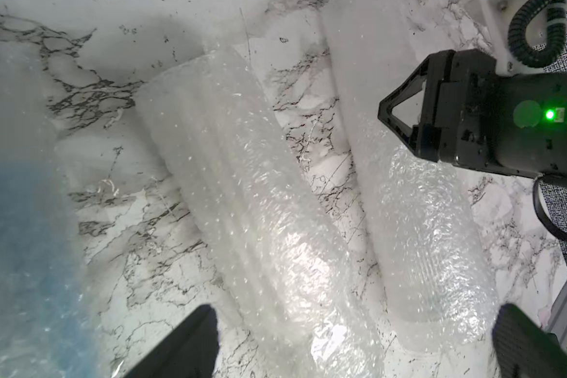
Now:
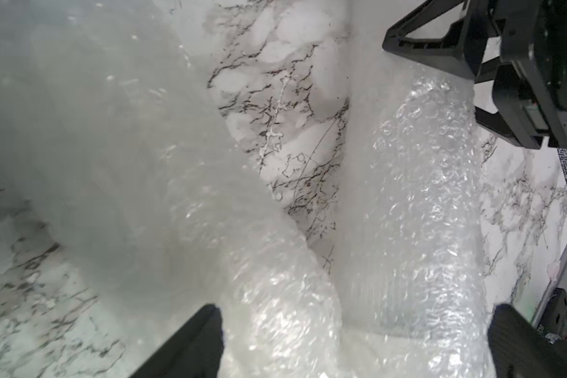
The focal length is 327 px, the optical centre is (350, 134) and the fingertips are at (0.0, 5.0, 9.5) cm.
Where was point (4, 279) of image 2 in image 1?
[136, 228]
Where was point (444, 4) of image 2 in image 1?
[411, 91]
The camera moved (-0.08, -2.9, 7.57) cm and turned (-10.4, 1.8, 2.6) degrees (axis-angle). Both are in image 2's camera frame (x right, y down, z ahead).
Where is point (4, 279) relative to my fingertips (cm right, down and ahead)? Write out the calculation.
Same point in image 1: (136, 228)
Lens distortion: small
With the camera's turn undone = (136, 228) rotated by (10.4, -1.8, -2.6) degrees = (133, 177)
Disparity in x = 133 − 4 = 129 px
Pixels from centre = 133 − 350 = -217 px
Depth = (focal length × move right − pixels from centre × move ahead) / disparity = (327 × (-0.08) − (-217) × 7.57) / 129 = (-26.16 − (-1642.69)) / 129 = 1616.53 / 129 = 12.5 cm
Right of the camera ≈ -13.3 cm
Down from the camera ≈ 5.2 cm
From the fingertips = (right, down, depth) − fingertips = (-13.3, 5.2, 12.5) − (0.0, 5.0, 9.5) = (-13.3, 0.2, 3.0) cm
Between the fingers? no
